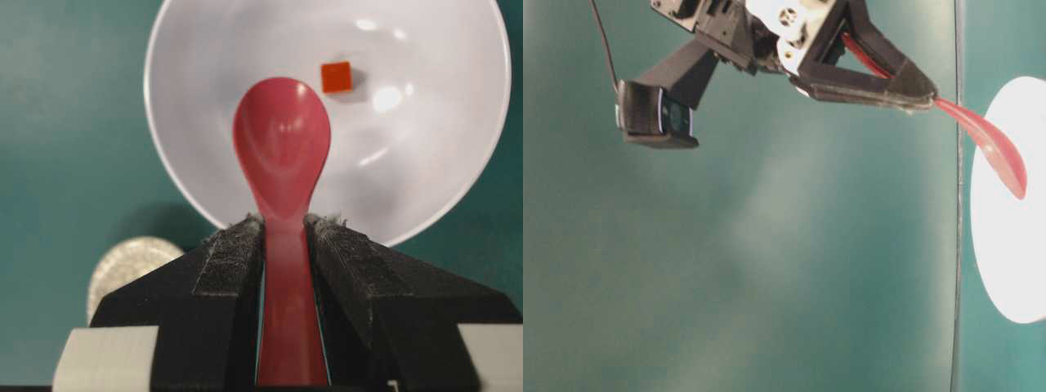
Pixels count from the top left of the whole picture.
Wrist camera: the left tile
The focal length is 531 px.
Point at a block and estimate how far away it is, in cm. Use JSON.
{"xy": [337, 77], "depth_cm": 26.5}
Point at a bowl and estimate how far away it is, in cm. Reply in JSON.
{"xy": [425, 147], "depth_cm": 24.7}
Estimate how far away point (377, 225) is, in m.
0.230
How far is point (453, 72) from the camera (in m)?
0.239
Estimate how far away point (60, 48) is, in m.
0.308
